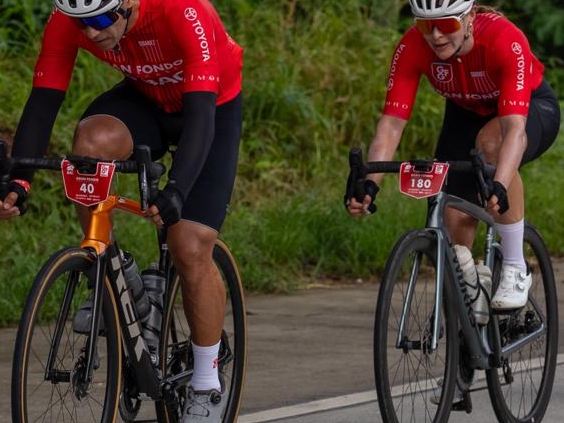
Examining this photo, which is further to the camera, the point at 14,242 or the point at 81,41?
the point at 14,242

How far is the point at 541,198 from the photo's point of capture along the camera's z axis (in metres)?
27.7

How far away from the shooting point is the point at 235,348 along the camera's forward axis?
13.5 meters

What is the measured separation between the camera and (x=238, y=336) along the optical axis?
13.5m

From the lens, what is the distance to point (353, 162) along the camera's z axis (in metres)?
13.1

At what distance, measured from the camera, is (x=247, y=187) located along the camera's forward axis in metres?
26.1

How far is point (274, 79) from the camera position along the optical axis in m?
28.3

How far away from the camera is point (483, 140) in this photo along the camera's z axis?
14.6 metres

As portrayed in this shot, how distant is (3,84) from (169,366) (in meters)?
12.2

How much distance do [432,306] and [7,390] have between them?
10.5 ft

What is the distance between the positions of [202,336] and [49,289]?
70.3 inches

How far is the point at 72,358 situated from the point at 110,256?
15.5 inches

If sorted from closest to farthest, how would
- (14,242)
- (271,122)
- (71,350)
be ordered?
(71,350), (14,242), (271,122)

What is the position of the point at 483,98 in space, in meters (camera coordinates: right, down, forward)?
(0.83, -0.46, 14.84)

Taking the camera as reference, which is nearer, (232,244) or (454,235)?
(454,235)

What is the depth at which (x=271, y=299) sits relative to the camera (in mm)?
22161

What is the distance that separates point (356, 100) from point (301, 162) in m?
1.67

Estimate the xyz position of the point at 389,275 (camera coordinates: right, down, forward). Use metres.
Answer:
(0.38, 0.23, 12.92)

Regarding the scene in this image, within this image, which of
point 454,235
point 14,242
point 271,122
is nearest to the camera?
point 454,235

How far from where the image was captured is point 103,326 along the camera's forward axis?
11923 mm

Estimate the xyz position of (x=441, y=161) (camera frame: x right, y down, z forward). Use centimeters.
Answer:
(60, -19, 1357)

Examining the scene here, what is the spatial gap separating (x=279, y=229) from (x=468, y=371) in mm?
9833

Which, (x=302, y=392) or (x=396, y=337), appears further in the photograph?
(x=302, y=392)
